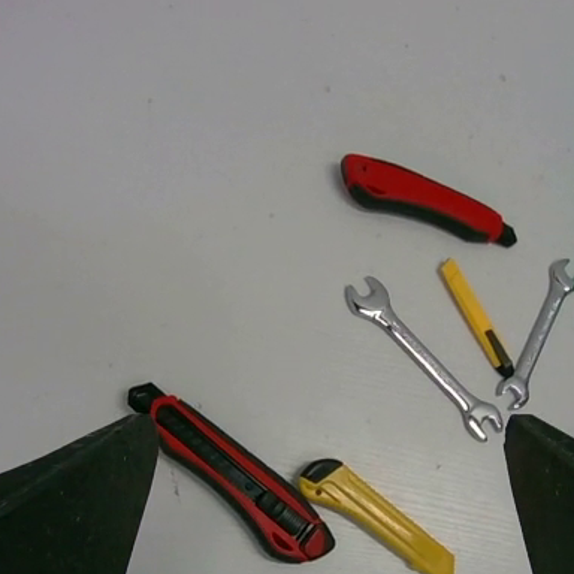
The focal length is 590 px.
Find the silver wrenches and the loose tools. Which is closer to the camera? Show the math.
Silver wrenches: at (416, 359), depth ≈ 43.4 cm
Loose tools: at (236, 474), depth ≈ 35.7 cm
Depths: 35.7 < 43.4
Closer: loose tools
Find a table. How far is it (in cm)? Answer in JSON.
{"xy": [94, 175], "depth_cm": 40.0}
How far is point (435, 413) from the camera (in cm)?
42.9
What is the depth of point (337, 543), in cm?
38.2
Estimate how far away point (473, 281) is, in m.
0.469
